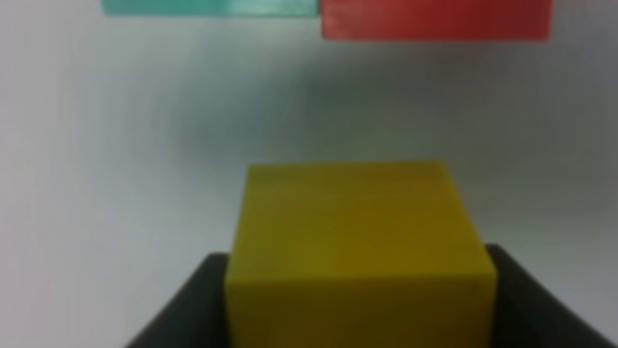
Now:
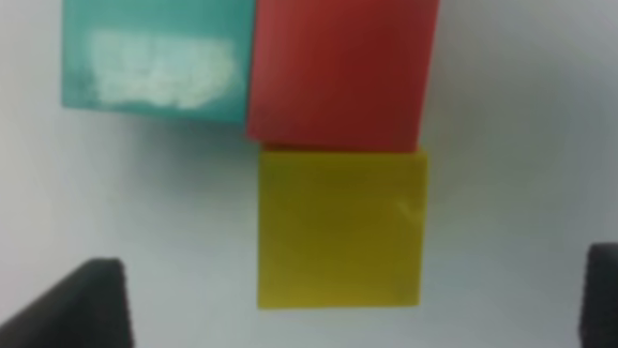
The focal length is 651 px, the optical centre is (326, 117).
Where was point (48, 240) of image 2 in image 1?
[126, 143]
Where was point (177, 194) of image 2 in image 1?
[257, 77]
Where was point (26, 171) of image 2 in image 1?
[90, 66]
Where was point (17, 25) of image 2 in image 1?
out of view
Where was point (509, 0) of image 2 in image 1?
out of view
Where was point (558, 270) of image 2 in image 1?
out of view
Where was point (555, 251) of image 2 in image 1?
out of view
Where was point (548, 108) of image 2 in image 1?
out of view
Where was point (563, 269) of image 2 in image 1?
out of view
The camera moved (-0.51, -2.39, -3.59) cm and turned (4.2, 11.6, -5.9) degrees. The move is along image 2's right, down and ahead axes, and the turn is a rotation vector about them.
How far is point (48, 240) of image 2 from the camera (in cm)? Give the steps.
Match in image 1: (126, 143)
Lens distortion: small
Corrected for the turn = (126, 143) rotated by (-4.2, -11.6, 5.9) degrees = (-36, 166)
Shift in x = -36 − 48 = -84 px
Pixels from centre = -36 − 326 = -362 px
Depth = (focal length × move right − pixels from centre × move ahead) ÷ shift = (651 × (-0.51) − (-362) × (-3.59)) ÷ (-84) = (-332.01 − 1299.58) ÷ (-84) = -1631.59 ÷ (-84) = 19.4 cm
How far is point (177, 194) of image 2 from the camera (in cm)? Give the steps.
Match in image 1: (257, 77)
Lens distortion: small
Corrected for the turn = (257, 77) rotated by (-4.2, -11.6, 5.9) degrees = (122, 110)
Shift in y = 110 − 194 = -84 px
Pixels from centre = 110 − 117 = -7 px
Depth = (focal length × move down − pixels from centre × move ahead) ÷ shift = (651 × (-2.39) − (-7) × (-3.59)) ÷ (-84) = (-1555.89 − 25.13) ÷ (-84) = -1581.02 ÷ (-84) = 18.8 cm
